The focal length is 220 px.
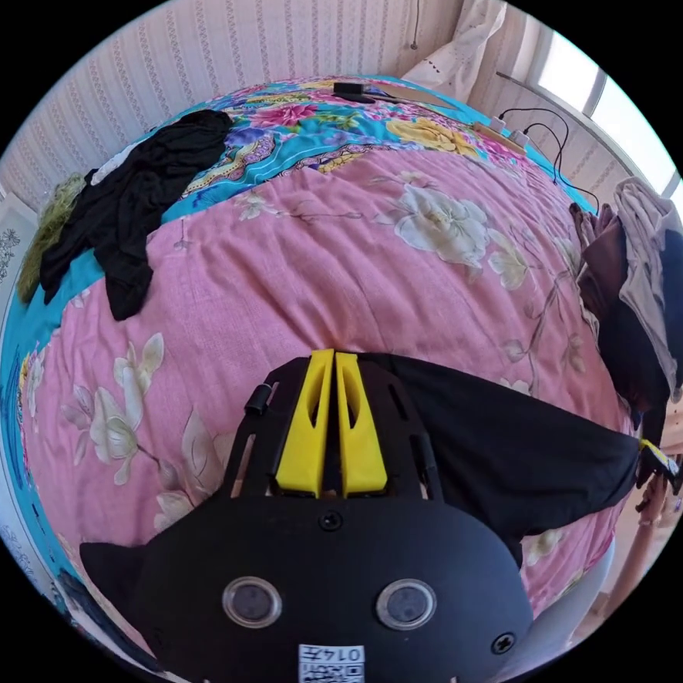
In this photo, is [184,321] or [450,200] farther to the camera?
[450,200]

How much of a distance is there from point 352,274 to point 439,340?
0.092m

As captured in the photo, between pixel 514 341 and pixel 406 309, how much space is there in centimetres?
12.2

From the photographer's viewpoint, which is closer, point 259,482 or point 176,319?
point 259,482

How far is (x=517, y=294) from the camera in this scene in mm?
188

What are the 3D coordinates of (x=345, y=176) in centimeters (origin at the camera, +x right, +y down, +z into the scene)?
(0.6, -21.6, 24.0)

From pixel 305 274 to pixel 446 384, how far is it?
14.6 centimetres

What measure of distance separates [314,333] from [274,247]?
9.4cm

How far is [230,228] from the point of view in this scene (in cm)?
20.4

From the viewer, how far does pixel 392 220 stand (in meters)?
0.202

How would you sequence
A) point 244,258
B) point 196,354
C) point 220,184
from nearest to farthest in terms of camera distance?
point 196,354 < point 244,258 < point 220,184

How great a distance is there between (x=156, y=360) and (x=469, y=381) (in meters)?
0.265

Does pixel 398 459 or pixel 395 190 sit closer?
pixel 398 459

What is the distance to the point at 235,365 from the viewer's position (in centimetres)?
15.5

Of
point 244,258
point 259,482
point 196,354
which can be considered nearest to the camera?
point 259,482

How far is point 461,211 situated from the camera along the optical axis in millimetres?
212

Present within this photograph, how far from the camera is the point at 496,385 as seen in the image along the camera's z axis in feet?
0.517

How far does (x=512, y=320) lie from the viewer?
0.182 m

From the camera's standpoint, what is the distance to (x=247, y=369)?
155 mm

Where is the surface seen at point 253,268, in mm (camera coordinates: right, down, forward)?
(-79, -66, 181)

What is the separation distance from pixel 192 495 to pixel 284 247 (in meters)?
0.236

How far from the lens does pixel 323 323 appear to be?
0.558ft

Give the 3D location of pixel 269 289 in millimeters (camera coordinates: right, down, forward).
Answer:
(-60, -44, 175)
